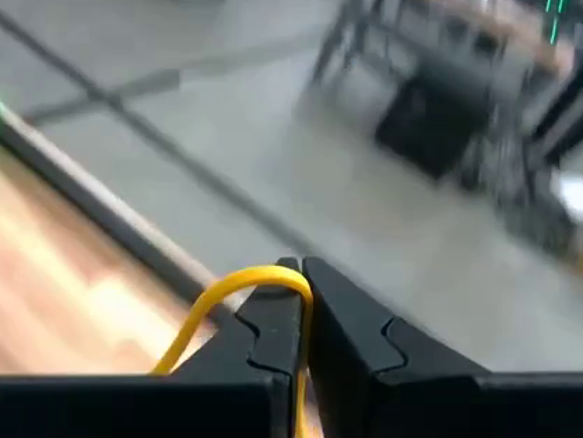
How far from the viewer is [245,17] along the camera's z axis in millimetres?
3361

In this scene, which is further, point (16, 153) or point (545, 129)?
point (545, 129)

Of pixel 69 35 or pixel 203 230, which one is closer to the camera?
pixel 203 230

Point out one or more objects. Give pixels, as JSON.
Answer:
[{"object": "yellow rubber band", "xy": [259, 276]}]

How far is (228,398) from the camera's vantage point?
3.4 centimetres

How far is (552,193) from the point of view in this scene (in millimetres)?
2889

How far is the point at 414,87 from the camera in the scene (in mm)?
2694

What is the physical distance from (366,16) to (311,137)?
948 millimetres

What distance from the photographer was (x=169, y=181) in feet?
5.834

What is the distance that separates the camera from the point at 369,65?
127.73 inches

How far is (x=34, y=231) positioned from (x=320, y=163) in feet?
6.587

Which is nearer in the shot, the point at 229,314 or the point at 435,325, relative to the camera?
the point at 229,314

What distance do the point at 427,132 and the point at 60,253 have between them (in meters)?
2.576

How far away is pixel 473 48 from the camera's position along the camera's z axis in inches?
117.97

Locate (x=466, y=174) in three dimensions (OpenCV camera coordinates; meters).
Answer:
(1.049, -0.272, 2.790)

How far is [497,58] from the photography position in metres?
2.961

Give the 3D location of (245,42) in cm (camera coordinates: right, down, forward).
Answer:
(-31.4, -119.4, 302.9)

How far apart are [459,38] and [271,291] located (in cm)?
335.4
